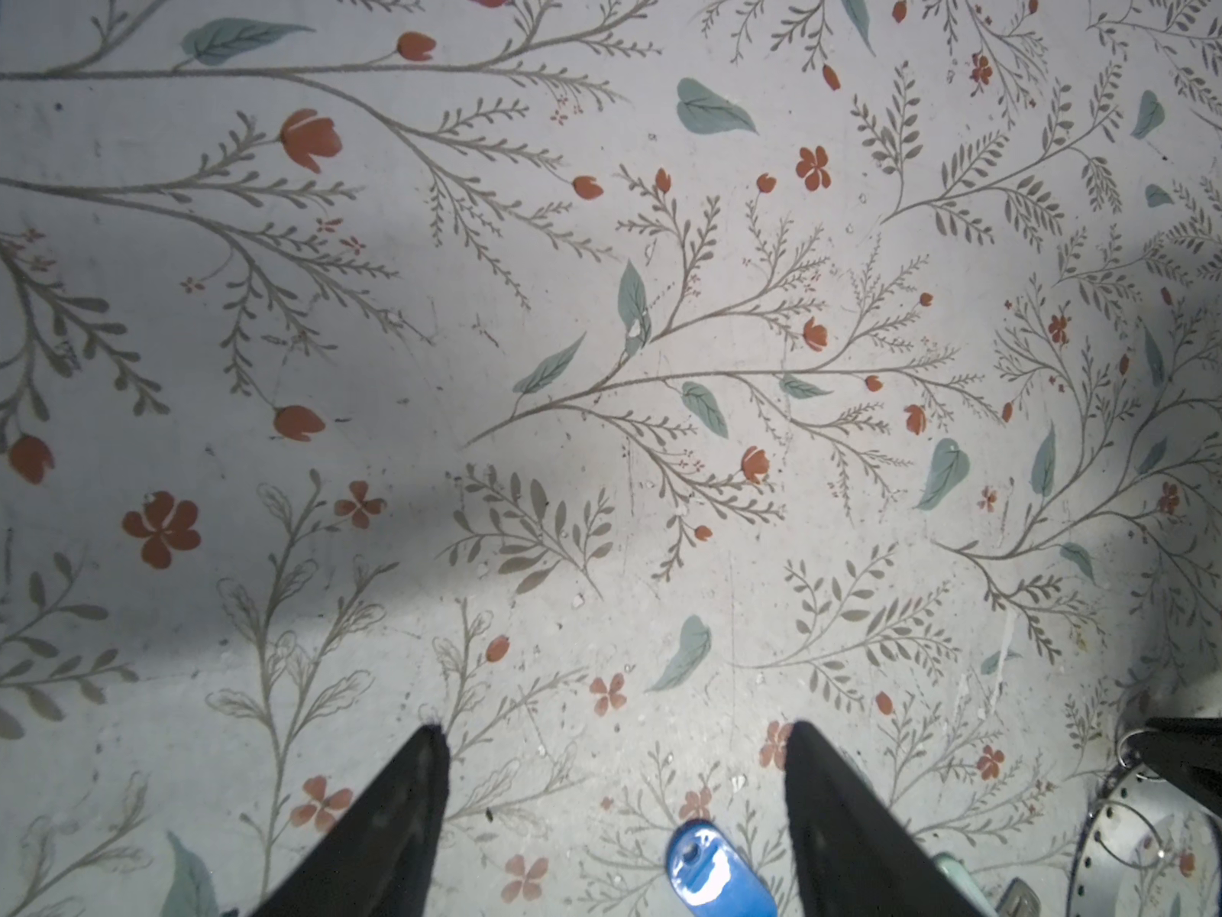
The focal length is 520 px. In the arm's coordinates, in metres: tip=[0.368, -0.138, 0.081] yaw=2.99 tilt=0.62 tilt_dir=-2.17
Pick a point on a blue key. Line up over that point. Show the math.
Blue key: pixel (716, 883)
Spot straight below the gripper: (542, 654)
Gap right in the picture ≈ 0.059 m
Gap up in the picture ≈ -0.075 m
Picture right, in the arm's axes = (cos(yaw), sin(yaw)) = (cos(2.99), sin(2.99)) = (-0.989, 0.151)
Picture up, in the arm's axes = (-sin(yaw), cos(yaw)) = (-0.151, -0.989)
Move = gap right × picture right + gap up × picture up = 0.059 × (-0.989, 0.151) + (-0.075) × (-0.151, -0.989) = (-0.047, 0.083) m
Target = tip + move = (0.368, -0.138) + (-0.047, 0.083) = (0.321, -0.055) m
Length of the move = √((-0.047)² + 0.083²) = 0.095 m
Lined up before the move (within 0.02 m)? 0.095 ≥ 0.02, so no
